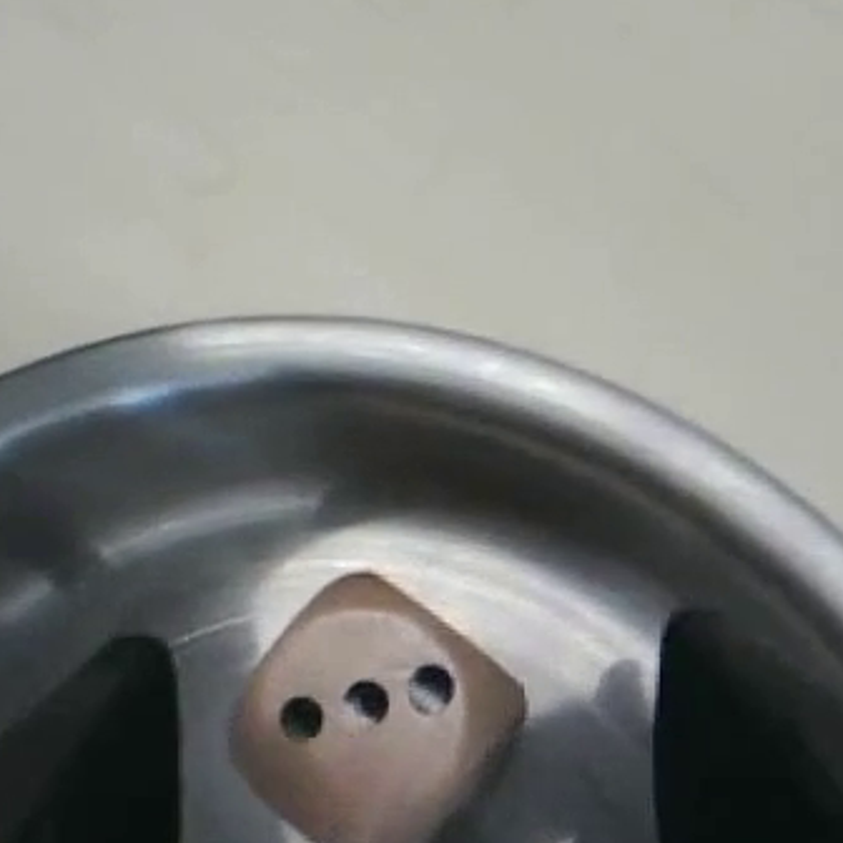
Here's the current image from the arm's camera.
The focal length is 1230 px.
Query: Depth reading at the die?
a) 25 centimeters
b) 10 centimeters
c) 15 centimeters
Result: c)
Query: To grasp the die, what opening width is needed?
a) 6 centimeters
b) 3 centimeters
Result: b)
